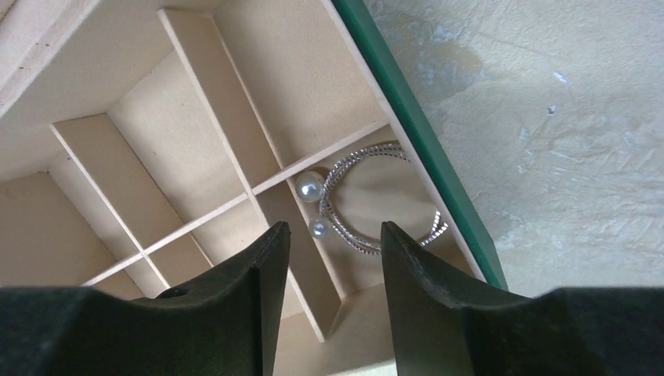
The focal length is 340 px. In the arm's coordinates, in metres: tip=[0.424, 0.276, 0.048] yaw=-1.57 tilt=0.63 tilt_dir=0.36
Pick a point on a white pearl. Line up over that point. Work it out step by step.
White pearl: pixel (310, 182)
Where the gripper would land: (348, 207)
Offset right in the picture ≈ -0.018 m
Offset up in the picture ≈ 0.014 m
Picture right, in the arm's axes = (cos(yaw), sin(yaw)) = (cos(-1.57), sin(-1.57)) = (0.001, -1.000)
Picture up, in the arm's axes = (-sin(yaw), cos(yaw)) = (1.000, 0.001)
Move = offset right · picture right + offset up · picture up = -0.018 · (0.001, -1.000) + 0.014 · (1.000, 0.001) = (0.014, 0.018) m
Goal = tip + move = (0.424, 0.276) + (0.014, 0.018) = (0.438, 0.294) m
Distance to move = √(0.014² + 0.018²) = 0.023 m
Lined up already (within 0.02 m)? 0.023 ≥ 0.02, so no
